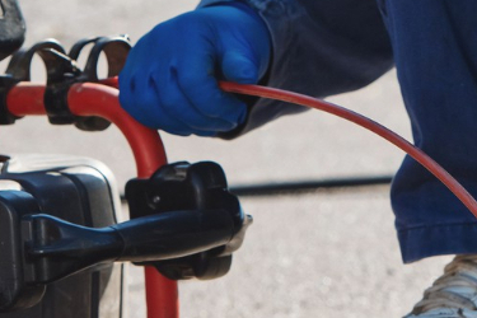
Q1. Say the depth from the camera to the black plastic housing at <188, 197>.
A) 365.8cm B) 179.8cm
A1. B)

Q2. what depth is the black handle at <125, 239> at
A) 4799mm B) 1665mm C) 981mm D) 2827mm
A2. B)

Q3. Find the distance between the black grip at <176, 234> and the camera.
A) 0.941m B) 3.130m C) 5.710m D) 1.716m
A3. D)

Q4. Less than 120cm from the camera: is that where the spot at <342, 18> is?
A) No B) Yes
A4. A)

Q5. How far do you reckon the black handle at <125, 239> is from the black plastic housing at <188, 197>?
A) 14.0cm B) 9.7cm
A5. A)

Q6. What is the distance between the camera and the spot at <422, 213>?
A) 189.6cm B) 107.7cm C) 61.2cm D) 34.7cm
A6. A)

